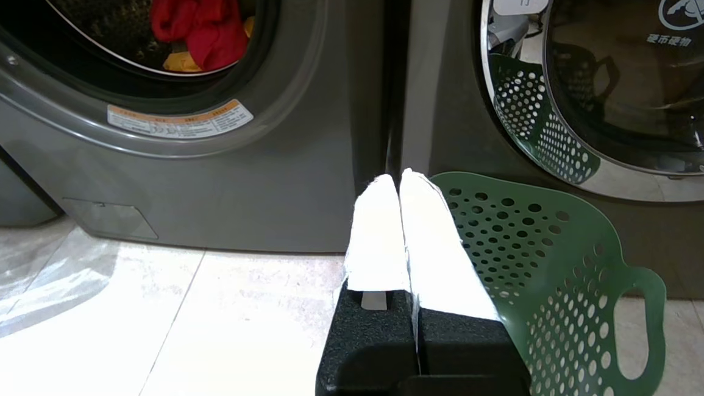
Estimate, in the real 3D scene, the distance from point (74, 110) to point (269, 175). -> 12.7 in
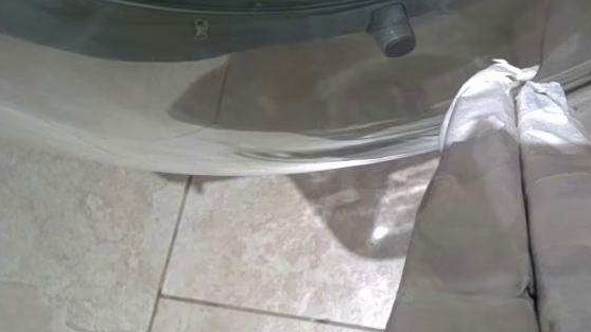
Estimate, in the real 3D scene, the distance from point (384, 180) to point (221, 197). -> 6.4 in
